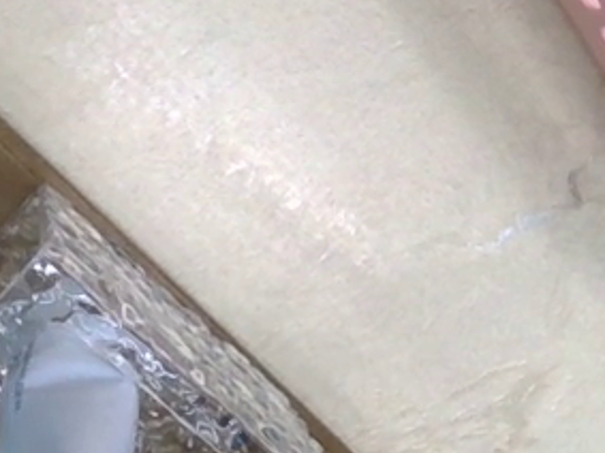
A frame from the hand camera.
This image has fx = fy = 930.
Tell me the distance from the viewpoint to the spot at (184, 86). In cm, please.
Roughly 30.1 centimeters.
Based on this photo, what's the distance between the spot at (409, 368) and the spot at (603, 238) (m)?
Roughly 0.079 meters.
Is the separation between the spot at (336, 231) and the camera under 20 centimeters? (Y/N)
N.
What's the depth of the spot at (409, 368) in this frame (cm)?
Estimated at 34.5 centimeters.
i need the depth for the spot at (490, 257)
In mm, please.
Roughly 344 millimeters from the viewpoint.
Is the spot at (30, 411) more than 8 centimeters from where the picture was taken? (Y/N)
Y.
